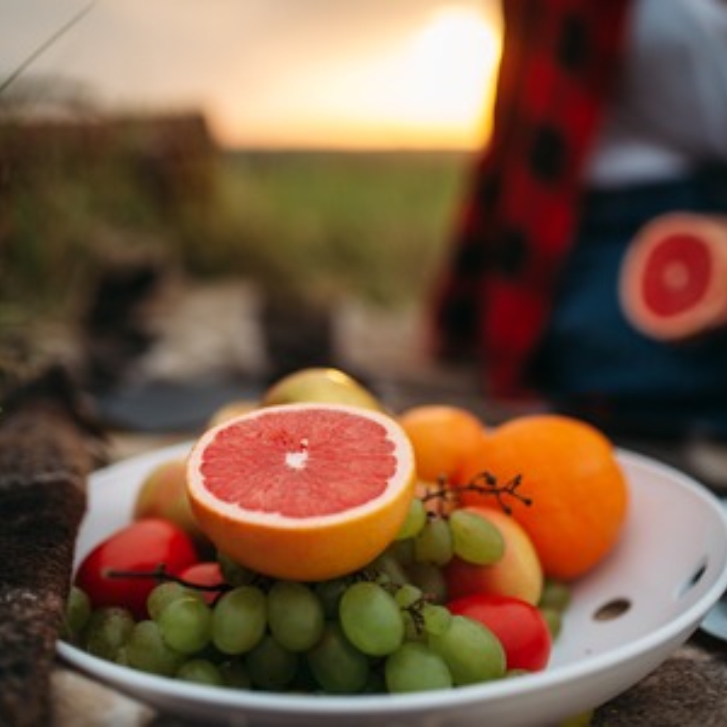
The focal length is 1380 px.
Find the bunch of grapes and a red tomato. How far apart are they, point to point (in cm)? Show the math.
Bunch of grapes: pixel (321, 621), depth ≈ 53.0 cm
Red tomato: pixel (134, 561), depth ≈ 61.2 cm
Gap across the image ≈ 8.8 cm
Depth gap = 61.2 - 53.0 = 8.2 cm
Total distance = √(gap across the image² + depth gap²) = √(8.8² + 8.2²) = 12.0 cm
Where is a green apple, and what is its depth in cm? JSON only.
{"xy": [321, 388], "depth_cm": 67.8}
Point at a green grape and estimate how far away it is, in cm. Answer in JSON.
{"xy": [371, 619], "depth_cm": 52.0}
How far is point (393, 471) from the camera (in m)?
0.556
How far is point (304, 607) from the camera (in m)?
0.526
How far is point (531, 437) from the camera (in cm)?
66.7
